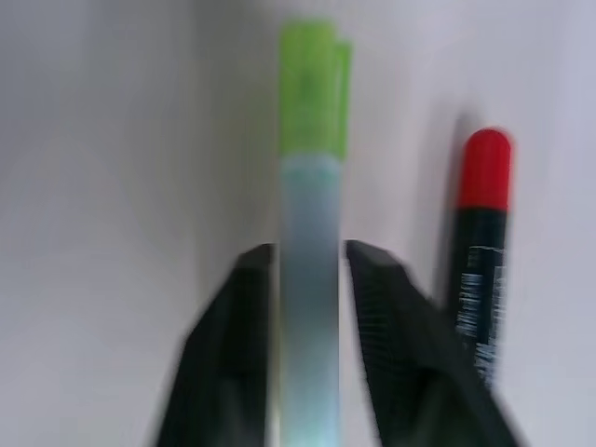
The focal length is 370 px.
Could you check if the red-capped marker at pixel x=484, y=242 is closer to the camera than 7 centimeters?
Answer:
no
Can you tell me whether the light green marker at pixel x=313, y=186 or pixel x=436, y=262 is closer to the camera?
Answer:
the light green marker at pixel x=313, y=186
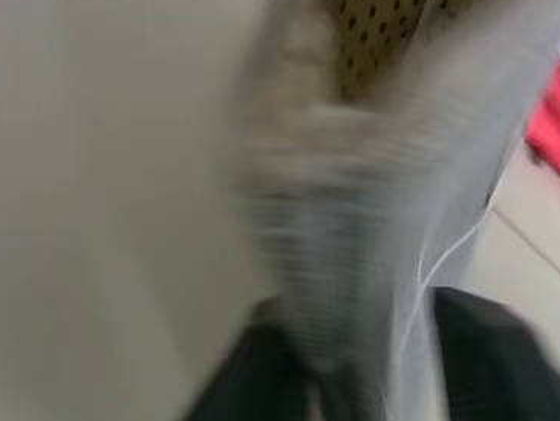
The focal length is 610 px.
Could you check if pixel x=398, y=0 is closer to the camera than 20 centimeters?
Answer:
yes
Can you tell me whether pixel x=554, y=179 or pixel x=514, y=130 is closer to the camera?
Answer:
pixel x=514, y=130
